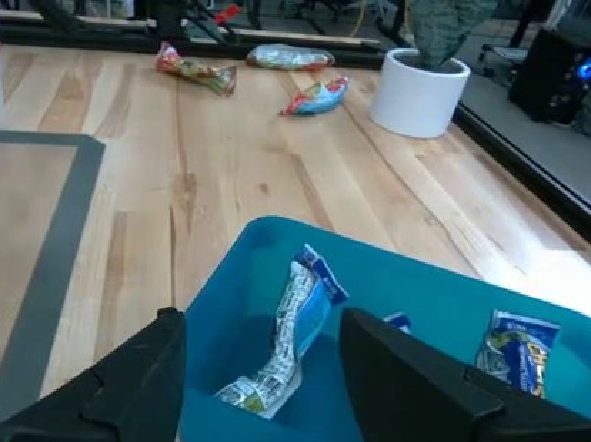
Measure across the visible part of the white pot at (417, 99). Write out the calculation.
Real span: about 8.7 cm
Edge pixels: (380, 84), (456, 105)
Apparent span = sqrt((456 - 380)^2 + (105 - 84)^2) = 79 px
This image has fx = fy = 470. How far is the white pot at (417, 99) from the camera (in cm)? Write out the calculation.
Distance from the camera = focal length * real span / apparent span = 470 * 8.7 / 79 = 51.8 cm
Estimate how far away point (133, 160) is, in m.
0.43
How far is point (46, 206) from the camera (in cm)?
36.1
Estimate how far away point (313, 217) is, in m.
0.39
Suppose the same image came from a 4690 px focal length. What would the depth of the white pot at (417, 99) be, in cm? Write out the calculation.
Distance from the camera = focal length * real span / apparent span = 4690 * 8.7 / 79 = 516.5 cm
